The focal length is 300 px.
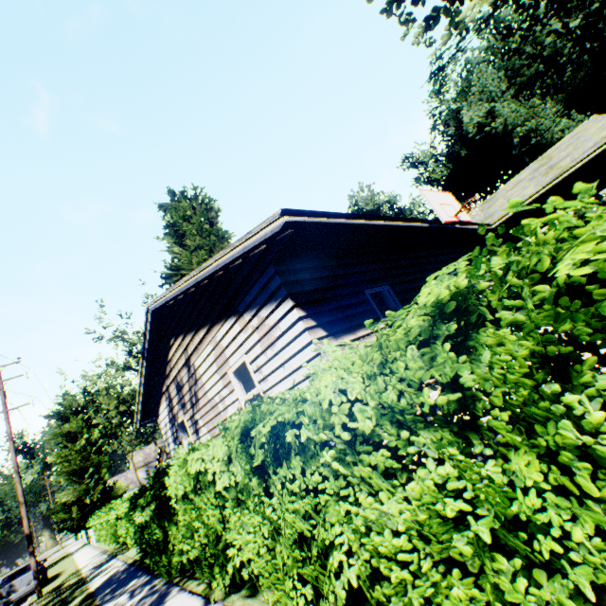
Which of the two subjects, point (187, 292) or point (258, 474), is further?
point (187, 292)

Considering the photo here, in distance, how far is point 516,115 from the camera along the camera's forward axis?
68.7 feet

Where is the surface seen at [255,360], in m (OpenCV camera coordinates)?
(-1.01, 1.21, 6.41)

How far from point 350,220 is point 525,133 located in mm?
22852

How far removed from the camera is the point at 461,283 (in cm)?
156

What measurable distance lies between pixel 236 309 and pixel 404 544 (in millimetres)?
5314

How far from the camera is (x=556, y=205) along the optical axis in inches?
50.6

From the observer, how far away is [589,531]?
1.33 meters

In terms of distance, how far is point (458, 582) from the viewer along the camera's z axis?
76.8 inches

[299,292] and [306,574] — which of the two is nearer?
[306,574]

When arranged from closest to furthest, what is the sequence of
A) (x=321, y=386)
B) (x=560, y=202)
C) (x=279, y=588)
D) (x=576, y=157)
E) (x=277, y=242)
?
(x=560, y=202) < (x=321, y=386) < (x=279, y=588) < (x=277, y=242) < (x=576, y=157)

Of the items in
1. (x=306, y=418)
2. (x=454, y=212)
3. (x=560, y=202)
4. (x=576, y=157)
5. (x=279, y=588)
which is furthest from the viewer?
(x=576, y=157)

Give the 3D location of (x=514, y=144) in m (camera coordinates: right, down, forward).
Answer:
(14.83, -11.11, 21.23)

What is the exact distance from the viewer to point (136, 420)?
12.5m

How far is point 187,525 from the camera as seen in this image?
5492 mm

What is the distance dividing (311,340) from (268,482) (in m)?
2.16

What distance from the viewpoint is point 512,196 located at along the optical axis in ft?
39.3

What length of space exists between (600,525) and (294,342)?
4365mm

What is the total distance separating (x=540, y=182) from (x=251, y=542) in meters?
13.3

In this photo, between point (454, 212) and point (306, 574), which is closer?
point (306, 574)

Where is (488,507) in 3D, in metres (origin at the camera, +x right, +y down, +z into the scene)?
(1.02, 1.12, 1.67)

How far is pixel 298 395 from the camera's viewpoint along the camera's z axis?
11.7 feet

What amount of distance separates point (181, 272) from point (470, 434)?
20.4 m
